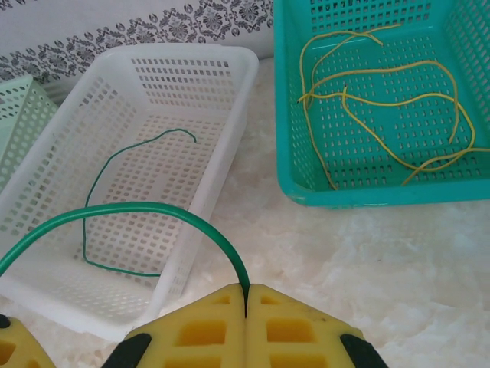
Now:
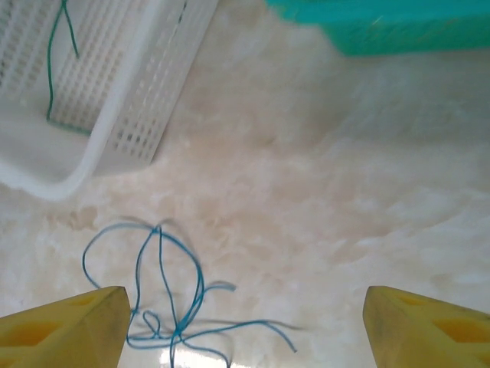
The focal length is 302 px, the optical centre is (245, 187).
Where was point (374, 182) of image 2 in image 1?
[365, 302]
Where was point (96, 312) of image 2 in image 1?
on the gripper
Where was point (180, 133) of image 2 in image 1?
[203, 270]
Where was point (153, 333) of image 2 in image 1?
out of view
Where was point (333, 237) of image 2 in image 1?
hidden
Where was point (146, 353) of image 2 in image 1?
out of view
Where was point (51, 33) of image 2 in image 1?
[89, 190]
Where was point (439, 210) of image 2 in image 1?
[416, 321]
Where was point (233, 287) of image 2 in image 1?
out of view
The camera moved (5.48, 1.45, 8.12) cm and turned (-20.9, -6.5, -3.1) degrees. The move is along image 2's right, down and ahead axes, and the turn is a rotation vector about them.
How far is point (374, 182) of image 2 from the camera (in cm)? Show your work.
Same point in image 1: (365, 302)
Lens distortion: small
Without the rotation = (365, 302) rotated by (20.9, 6.5, 3.1) degrees = (393, 196)
Disparity in x = 393 - 374 = 19 px
Pixels from centre = 393 - 245 = 148 px
Depth = (focal length · move right - pixels from centre · move ahead) / disparity = (302 · 5.48 - 148 · 8.12) / 19 = (1654.96 - 1201.76) / 19 = 453.2 / 19 = 23.9 cm
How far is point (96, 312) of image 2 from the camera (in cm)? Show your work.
Same point in image 1: it moves with the camera, so can't triangulate
Depth ≈ 7.6 cm
